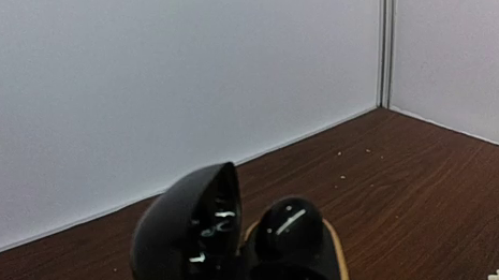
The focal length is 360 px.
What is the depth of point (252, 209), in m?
0.531
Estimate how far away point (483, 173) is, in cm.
58.9
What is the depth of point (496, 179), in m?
0.568
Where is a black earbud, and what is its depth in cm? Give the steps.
Location: (290, 230)
Endpoints: (257, 232), (322, 223)
Size in the image = √((322 − 257)² + (232 − 223)²) = 66 px
Actual size ≈ 1.5 cm
Depth = focal length × actual size / size in the image = 360 × 1.5 / 66 = 8.2 cm
